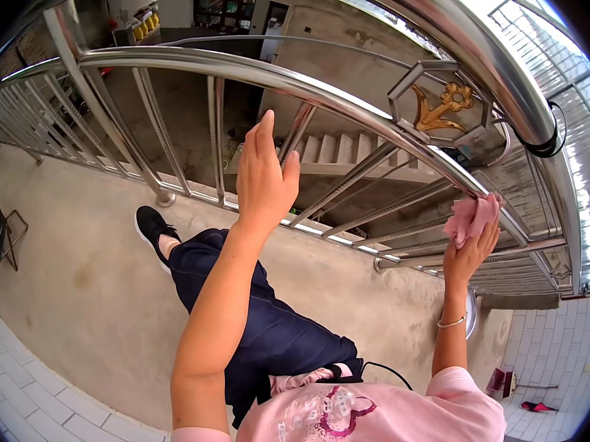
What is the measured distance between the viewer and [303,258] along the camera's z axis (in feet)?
3.094

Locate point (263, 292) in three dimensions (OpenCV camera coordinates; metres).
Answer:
(-0.058, 0.131, 0.402)

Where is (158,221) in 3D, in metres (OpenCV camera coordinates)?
(-0.408, -0.004, 0.593)

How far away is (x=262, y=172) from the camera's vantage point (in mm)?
255

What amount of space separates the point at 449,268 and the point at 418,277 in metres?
0.893

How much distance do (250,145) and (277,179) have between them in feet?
0.191

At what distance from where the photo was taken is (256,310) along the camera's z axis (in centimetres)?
30.3

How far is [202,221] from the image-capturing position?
2.795 ft

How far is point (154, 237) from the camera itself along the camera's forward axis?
54.8 cm

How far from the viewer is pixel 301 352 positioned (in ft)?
1.130

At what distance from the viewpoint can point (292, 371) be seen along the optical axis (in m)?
0.359

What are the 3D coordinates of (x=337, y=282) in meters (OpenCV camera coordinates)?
(0.186, 0.270, 0.964)

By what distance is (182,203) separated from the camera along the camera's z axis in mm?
876

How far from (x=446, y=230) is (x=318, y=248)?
654mm

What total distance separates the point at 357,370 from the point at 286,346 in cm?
23.4

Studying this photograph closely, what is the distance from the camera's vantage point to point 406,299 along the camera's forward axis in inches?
41.64
